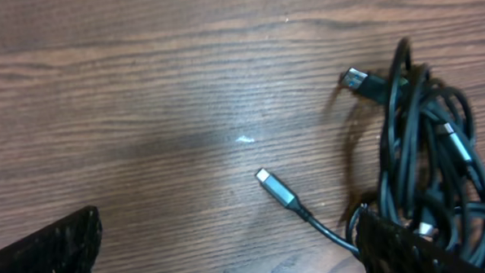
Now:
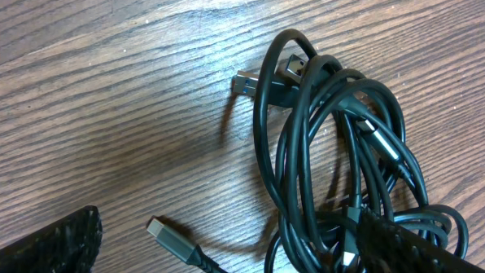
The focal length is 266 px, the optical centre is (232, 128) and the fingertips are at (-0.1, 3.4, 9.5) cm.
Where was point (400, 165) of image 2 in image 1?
[470, 167]
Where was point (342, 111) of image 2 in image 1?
[425, 114]
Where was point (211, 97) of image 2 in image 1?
[322, 84]
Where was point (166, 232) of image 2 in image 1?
[272, 181]
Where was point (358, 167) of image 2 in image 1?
[436, 162]
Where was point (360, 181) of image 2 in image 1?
[437, 172]
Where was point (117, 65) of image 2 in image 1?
[260, 46]
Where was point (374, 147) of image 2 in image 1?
[449, 149]
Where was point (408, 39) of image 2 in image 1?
[481, 73]
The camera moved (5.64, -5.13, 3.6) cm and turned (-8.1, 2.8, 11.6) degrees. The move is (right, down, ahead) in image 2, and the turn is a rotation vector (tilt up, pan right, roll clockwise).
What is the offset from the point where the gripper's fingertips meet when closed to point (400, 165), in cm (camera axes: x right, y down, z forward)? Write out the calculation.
In image 1: (470, 167)
Lens distortion: small
Without the rotation = (470, 167) rotated by (8.1, -2.8, -11.6) degrees = (447, 83)
Disparity in y = 83 - 165 = -82 px
Pixels from centre = 83 - 128 = -45 px
Depth = (focal length * move down - pixels from centre * move ahead) / disparity = (266 * (-5.13) - (-45) * 3.6) / (-82) = (-1364.58 - (-162)) / (-82) = -1202.58 / (-82) = 14.7 cm
Right of the camera = (x - centre x) * depth / focal length = (400 - 232) * 14.7 / 266 = 9.3 cm
Down from the camera = (y - centre y) * depth / focal length = (165 - 128) * 14.7 / 266 = 2.0 cm
Offset = (right, down, depth) - fingertips = (9.3, 2.0, 14.7) - (-0.1, 3.4, 9.5) = (9.4, -1.4, 5.2) cm
Between the fingers? no
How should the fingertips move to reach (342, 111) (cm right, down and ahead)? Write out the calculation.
In image 1: (425, 114)
Lens distortion: small
Without the rotation = (425, 114) rotated by (8.1, -2.8, -11.6) degrees = (400, 40)
Disparity in y = 40 - 111 = -71 px
Pixels from centre = 40 - 128 = -88 px
Depth = (focal length * move down - pixels from centre * move ahead) / disparity = (266 * (-5.13) - (-88) * 3.6) / (-71) = (-1364.58 - (-316.8)) / (-71) = -1047.78 / (-71) = 14.8 cm
Right of the camera = (x - centre x) * depth / focal length = (342 - 232) * 14.8 / 266 = 6.1 cm
Down from the camera = (y - centre y) * depth / focal length = (111 - 128) * 14.8 / 266 = -0.9 cm
Offset = (right, down, depth) - fingertips = (6.1, -0.9, 14.8) - (-0.1, 3.4, 9.5) = (6.2, -4.3, 5.3) cm
Between the fingers? no
